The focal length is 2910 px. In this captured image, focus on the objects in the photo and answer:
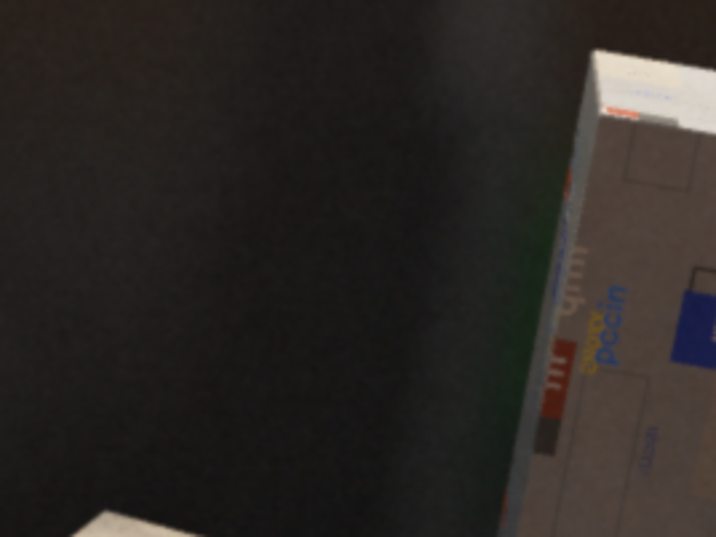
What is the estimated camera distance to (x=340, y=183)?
2.609ft

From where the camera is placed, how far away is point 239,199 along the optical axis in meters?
0.783

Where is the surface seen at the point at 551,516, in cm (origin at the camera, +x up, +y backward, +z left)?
(-6.2, -72.5, -4.8)

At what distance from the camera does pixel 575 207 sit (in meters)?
0.724

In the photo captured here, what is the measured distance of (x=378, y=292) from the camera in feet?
2.665

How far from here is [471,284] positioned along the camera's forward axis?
825mm

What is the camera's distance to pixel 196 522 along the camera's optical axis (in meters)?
0.811

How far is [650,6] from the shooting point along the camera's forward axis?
821 mm

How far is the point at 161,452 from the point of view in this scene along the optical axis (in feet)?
2.619

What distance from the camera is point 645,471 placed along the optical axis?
72.1cm
